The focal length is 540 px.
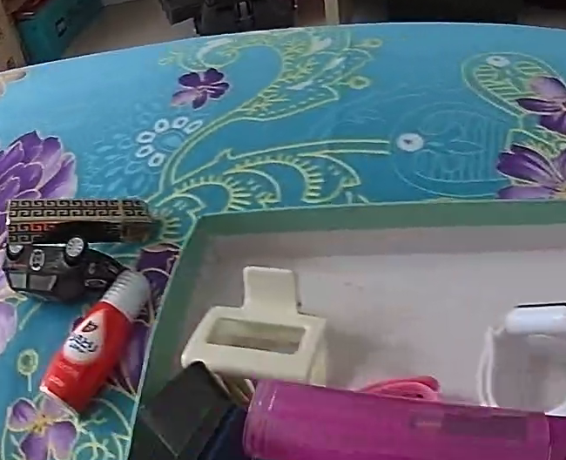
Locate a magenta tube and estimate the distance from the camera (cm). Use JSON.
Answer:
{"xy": [414, 433], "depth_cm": 9.9}

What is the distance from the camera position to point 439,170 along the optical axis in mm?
278

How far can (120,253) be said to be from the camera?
288mm

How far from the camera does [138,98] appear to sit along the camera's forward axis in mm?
379

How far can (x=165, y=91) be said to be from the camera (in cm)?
37.5

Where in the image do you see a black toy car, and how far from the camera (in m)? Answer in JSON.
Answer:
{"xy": [62, 264], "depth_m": 0.253}

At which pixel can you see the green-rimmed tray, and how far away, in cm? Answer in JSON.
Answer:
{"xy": [482, 218], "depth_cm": 22.6}

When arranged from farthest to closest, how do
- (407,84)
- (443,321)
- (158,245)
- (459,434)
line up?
(407,84) > (158,245) > (443,321) > (459,434)

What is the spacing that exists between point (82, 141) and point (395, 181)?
22.6 cm

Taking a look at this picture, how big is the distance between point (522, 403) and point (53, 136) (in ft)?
1.18

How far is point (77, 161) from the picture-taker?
0.35 m

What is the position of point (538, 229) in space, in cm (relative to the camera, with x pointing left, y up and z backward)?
(-11.6, 0.1, -22.4)

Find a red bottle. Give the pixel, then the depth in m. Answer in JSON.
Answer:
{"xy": [94, 341], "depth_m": 0.231}

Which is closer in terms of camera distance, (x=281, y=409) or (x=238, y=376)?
(x=281, y=409)

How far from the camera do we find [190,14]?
1.24 m

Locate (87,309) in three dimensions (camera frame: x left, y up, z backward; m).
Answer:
(0.105, -0.039, -0.267)

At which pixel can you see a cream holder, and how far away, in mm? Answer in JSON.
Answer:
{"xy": [259, 337], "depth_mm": 211}

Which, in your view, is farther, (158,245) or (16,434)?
(158,245)

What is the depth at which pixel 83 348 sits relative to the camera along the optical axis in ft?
0.75

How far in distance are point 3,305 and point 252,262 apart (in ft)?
0.50

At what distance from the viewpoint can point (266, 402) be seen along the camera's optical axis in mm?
110

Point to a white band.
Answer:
(550, 355)

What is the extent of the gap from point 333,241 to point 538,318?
0.11 meters
